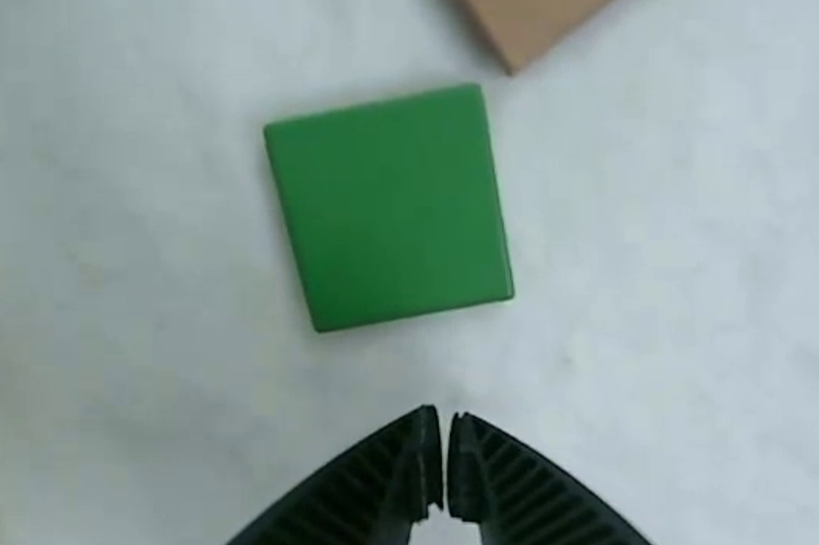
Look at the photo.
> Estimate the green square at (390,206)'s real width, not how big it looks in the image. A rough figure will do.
0.04 meters wide.
